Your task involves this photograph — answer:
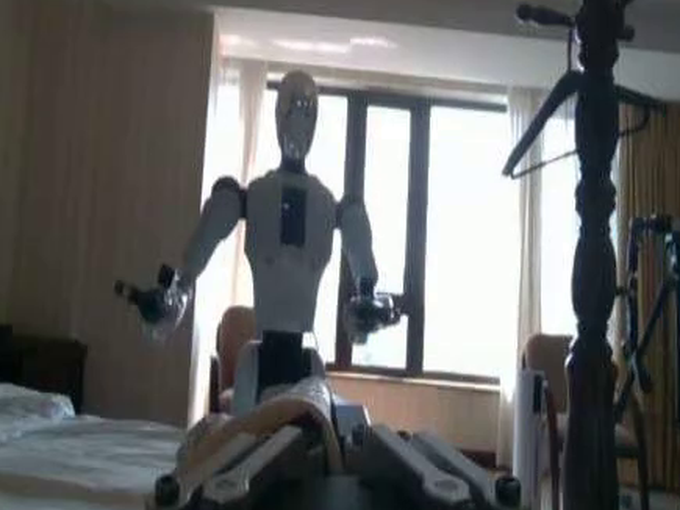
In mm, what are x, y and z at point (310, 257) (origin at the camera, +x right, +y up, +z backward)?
(-95, -5, -1572)

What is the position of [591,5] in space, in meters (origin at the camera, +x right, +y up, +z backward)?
(0.506, 0.379, -1.071)

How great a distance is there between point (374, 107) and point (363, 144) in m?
0.298

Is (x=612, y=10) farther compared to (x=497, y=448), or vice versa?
(x=497, y=448)

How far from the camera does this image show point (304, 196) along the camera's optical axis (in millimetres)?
1597

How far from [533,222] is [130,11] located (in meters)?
3.400

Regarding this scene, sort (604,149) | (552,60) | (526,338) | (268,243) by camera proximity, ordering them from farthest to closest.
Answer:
1. (526,338)
2. (552,60)
3. (268,243)
4. (604,149)

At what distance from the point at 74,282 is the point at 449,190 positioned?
3133 millimetres

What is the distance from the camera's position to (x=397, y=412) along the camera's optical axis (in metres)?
4.116

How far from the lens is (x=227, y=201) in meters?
1.581

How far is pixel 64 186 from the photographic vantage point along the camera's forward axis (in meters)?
3.078

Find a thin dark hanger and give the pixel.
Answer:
[549, 129]

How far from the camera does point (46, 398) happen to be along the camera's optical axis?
1222 millimetres

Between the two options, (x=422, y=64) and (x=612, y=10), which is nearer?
(x=612, y=10)

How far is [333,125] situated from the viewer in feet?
14.928

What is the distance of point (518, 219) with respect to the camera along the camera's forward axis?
4433 millimetres

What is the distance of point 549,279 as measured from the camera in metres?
4.407

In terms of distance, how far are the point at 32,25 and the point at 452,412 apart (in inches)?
145.25
